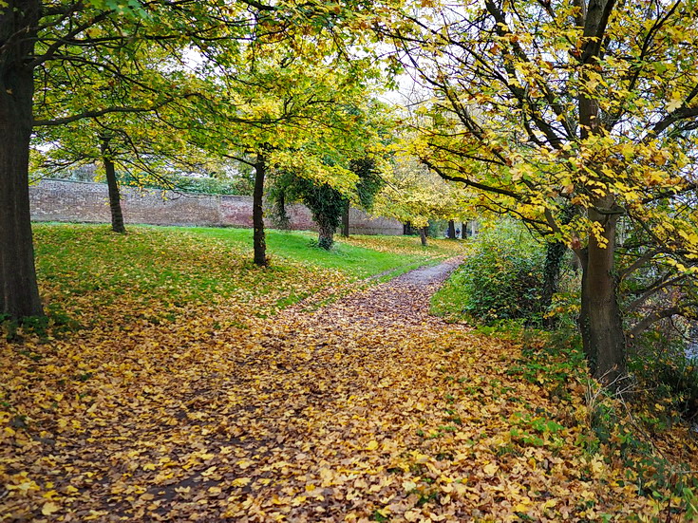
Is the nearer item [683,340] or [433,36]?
[433,36]

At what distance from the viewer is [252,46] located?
302 inches

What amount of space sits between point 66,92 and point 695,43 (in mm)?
12373

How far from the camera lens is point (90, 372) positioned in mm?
6336

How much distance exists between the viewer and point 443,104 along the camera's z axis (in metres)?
6.02

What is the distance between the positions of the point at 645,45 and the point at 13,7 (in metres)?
9.20

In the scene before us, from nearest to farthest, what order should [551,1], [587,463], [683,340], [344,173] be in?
[587,463], [551,1], [683,340], [344,173]

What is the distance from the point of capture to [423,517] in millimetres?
3607

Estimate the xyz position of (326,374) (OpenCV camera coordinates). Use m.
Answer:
(-0.41, 2.05, 7.38)

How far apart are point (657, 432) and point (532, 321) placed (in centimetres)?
368

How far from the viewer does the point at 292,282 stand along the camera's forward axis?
571 inches

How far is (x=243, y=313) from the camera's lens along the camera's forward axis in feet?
34.5

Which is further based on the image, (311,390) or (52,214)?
(52,214)

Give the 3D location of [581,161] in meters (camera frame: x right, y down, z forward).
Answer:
(2.44, -1.04, 4.25)

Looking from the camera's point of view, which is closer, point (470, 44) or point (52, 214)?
point (470, 44)

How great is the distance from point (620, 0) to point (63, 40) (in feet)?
27.9

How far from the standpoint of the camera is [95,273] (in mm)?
10992

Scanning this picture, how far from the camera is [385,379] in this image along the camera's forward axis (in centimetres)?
697

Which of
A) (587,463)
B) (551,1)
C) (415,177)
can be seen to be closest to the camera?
(587,463)

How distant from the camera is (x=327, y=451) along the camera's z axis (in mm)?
4848

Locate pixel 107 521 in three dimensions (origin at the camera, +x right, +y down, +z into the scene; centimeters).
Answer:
(-211, 227, 355)

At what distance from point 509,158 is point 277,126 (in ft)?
21.9

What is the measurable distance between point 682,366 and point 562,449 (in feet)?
14.7
